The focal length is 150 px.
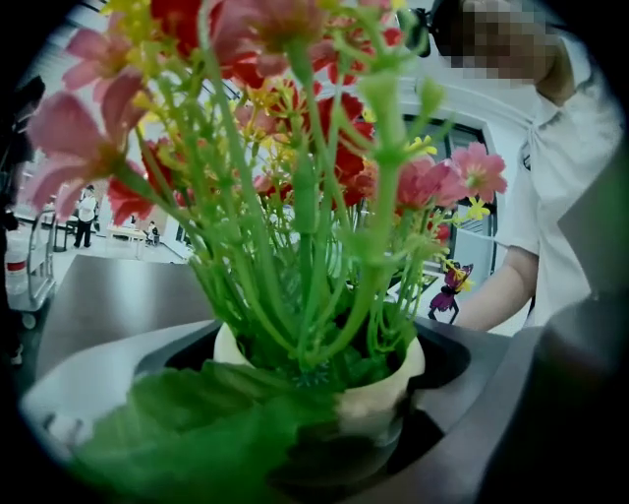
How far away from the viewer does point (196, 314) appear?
0.35 meters

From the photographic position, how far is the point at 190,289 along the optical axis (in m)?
0.48
